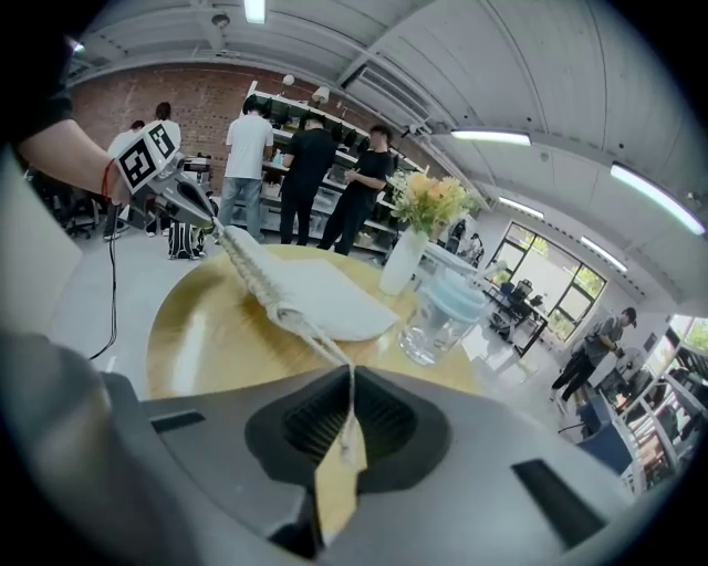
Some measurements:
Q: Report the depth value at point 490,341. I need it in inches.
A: 87.4 inches
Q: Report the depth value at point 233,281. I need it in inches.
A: 10.7 inches
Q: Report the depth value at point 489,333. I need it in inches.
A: 96.1 inches
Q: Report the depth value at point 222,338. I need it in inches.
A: 7.1 inches
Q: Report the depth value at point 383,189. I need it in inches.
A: 105.2 inches
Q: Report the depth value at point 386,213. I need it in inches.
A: 120.9 inches
